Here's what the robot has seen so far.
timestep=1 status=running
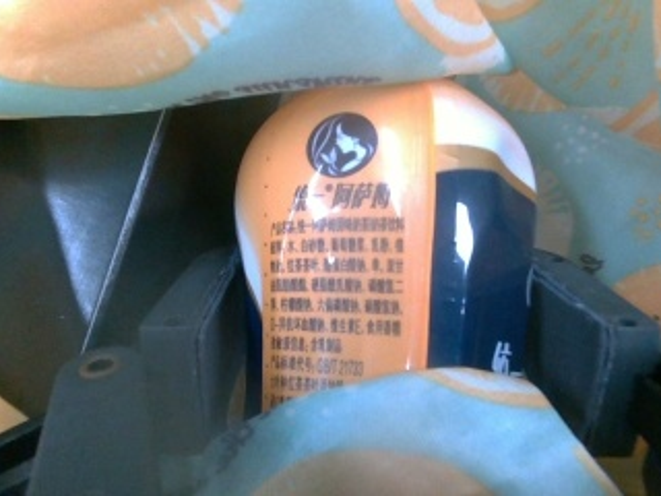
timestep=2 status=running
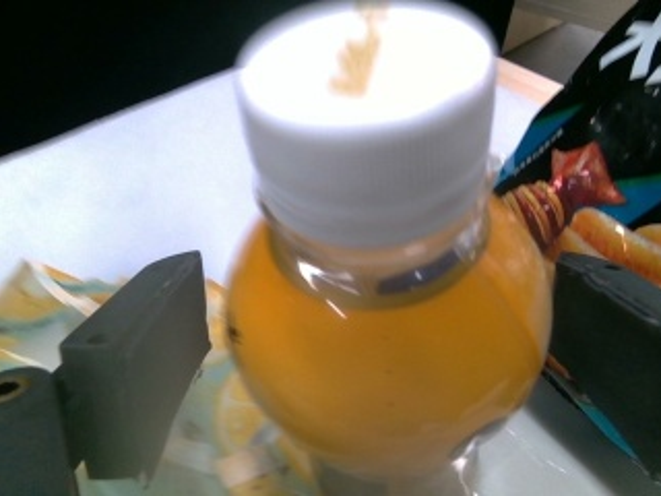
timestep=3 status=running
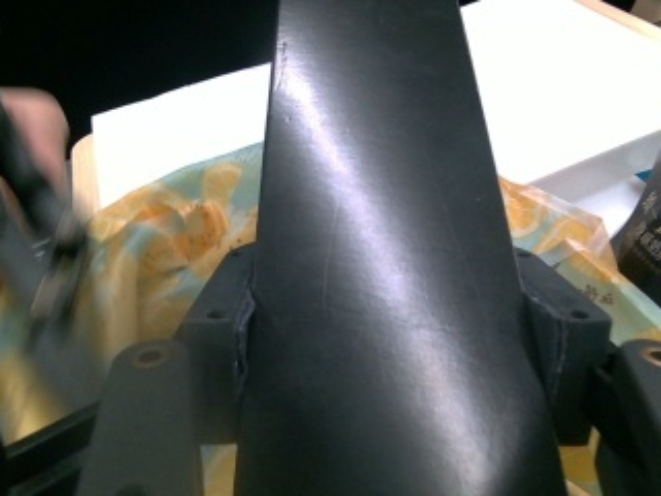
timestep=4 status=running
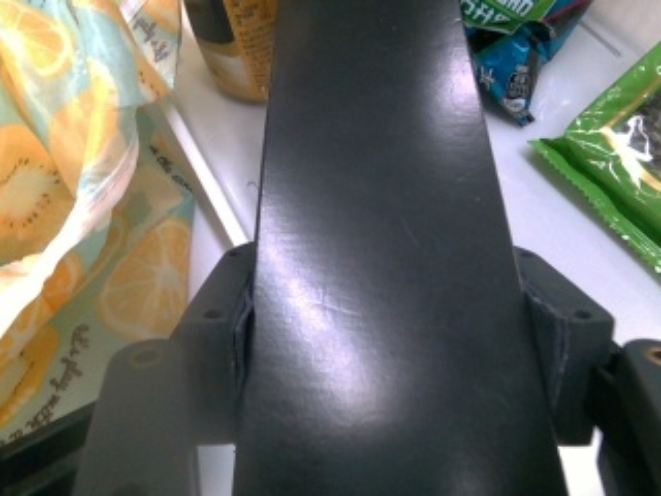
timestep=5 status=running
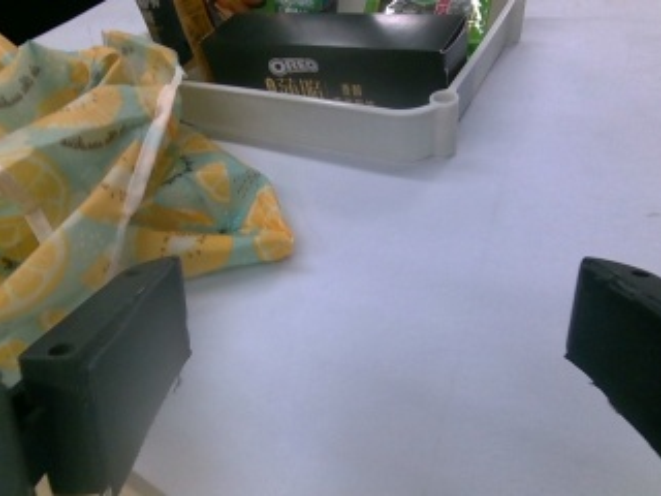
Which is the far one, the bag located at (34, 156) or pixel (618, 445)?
the bag located at (34, 156)
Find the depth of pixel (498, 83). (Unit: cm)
32.2 cm
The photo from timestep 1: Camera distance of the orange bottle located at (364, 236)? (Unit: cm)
7.0 cm
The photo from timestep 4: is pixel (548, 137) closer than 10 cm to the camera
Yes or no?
no
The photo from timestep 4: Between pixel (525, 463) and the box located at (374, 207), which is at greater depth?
the box located at (374, 207)
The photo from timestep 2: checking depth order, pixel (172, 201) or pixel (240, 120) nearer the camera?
pixel (172, 201)
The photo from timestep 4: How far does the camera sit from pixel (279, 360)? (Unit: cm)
7.6 cm
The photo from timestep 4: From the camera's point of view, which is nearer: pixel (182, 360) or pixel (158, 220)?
pixel (182, 360)
